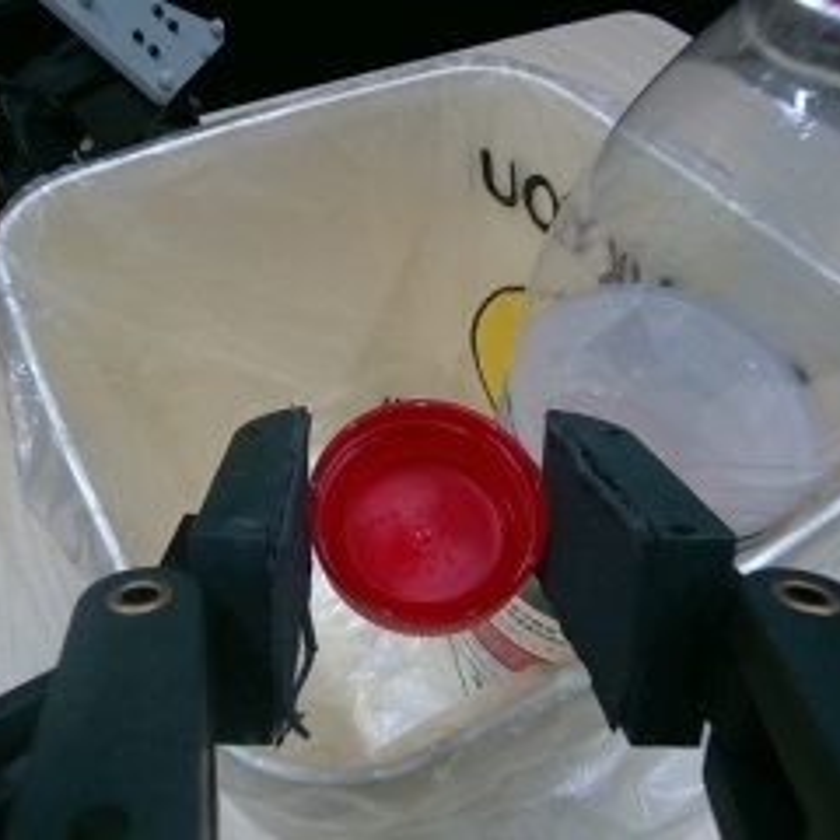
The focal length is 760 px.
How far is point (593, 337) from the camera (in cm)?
12.3
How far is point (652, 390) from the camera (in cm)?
11.9
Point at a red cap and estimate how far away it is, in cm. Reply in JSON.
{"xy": [425, 484], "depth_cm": 9.8}
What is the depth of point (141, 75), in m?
0.269
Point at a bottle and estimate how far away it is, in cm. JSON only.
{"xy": [740, 288], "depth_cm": 10.4}
